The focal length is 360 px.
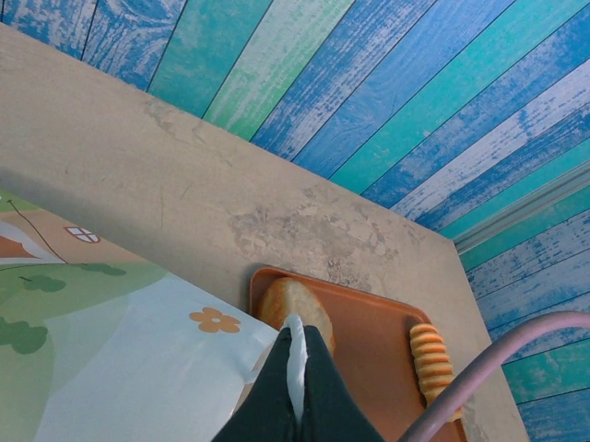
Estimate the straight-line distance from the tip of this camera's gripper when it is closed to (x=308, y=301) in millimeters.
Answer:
346

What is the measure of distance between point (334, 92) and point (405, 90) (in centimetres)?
12.3

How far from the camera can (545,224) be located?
82.8 centimetres

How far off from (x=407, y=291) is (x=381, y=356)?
0.181 metres

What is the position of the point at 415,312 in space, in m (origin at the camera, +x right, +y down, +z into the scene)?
(0.214, 0.164, 0.647)

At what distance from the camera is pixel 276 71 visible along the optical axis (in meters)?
0.565

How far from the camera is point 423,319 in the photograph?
647 mm

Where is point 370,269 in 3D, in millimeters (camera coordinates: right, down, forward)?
(133, 87, 652)

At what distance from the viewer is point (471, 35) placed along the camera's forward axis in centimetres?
54.5

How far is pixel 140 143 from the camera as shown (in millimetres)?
487

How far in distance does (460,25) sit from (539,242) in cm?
55.0

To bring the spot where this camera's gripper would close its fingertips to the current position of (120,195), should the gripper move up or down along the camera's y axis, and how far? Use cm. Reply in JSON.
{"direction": "up", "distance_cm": 6.4}

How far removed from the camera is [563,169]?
795 mm

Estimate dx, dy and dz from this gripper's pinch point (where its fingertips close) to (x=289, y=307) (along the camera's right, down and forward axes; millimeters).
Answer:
(-8, 67, 324)

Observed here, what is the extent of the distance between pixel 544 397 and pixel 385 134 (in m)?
0.617

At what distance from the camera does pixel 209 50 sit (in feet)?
1.735

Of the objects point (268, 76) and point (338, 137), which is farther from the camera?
point (338, 137)

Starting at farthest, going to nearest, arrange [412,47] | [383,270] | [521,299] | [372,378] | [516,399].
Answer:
[521,299]
[516,399]
[383,270]
[412,47]
[372,378]

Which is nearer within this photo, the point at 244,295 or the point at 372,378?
the point at 244,295

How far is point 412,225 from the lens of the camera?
0.849 metres

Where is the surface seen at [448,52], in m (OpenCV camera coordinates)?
(0.240, -0.267, 0.565)

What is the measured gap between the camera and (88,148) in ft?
1.422

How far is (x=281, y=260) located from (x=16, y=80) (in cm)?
40.0

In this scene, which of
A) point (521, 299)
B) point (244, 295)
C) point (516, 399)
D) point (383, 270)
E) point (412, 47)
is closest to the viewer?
point (244, 295)

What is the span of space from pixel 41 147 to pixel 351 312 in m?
0.460

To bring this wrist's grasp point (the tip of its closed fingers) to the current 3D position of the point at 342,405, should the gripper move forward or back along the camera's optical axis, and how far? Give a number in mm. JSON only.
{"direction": "back", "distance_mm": 37}
